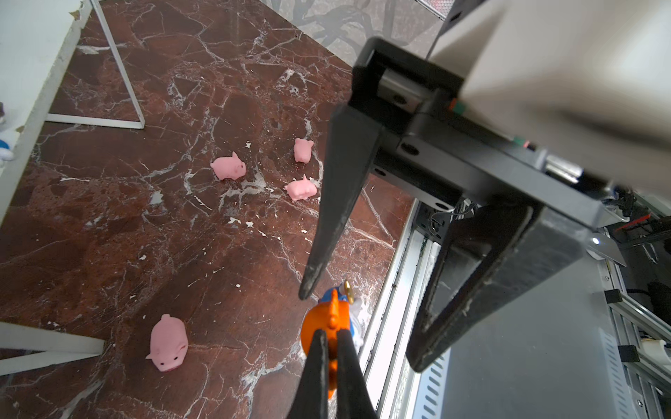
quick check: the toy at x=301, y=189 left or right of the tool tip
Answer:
left
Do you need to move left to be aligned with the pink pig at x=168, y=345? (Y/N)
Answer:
Y
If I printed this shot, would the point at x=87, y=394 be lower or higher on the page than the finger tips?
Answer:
lower
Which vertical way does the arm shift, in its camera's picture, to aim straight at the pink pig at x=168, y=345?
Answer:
down
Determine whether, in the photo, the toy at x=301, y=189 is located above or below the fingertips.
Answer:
above
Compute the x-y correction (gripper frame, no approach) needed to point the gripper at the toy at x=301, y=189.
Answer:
left by 1.9 inches, then down by 2.2 inches
